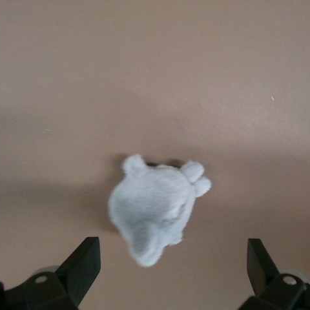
Operator: Compute the depth of the grey plush toy at pixel column 153, row 214 in camera coordinates.
[A] 347 mm [B] 505 mm [C] 239 mm
Robot: C
Operator: aim check on the grey plush toy at pixel column 153, row 214, tolerance 9.8 mm
[A] Yes [B] No
Robot: B
